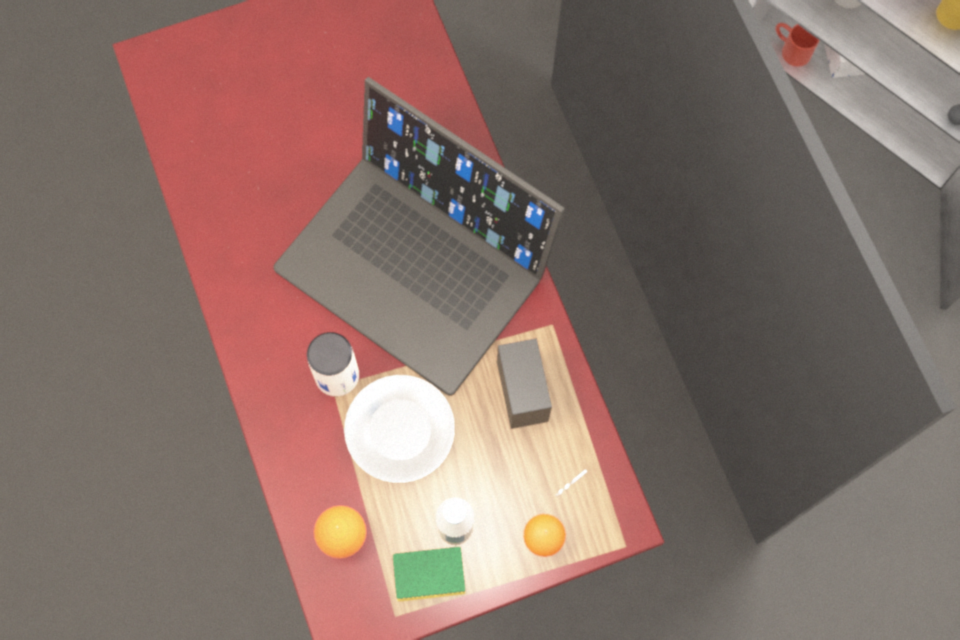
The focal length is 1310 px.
The sponge at <429, 573> from the laptop at <424, 244>, distance? (Unit: metres) A rough figure will do.
0.5
What's the depth of the laptop at <424, 244> in this frame? (Unit: metres) A rough figure will do.
2.0
Tell me the distance between the point at <439, 341> and the point at <805, 624>. (Unit: metres) A rough figure will do.
1.1
depth of the sponge at <429, 573>
(Unit: metres) A rough figure will do.
1.9
I need the actual distance from the block at <523, 383> to the plate at <399, 428>, not the on-screen one. (Unit: metres) A rough figure will do.
0.2
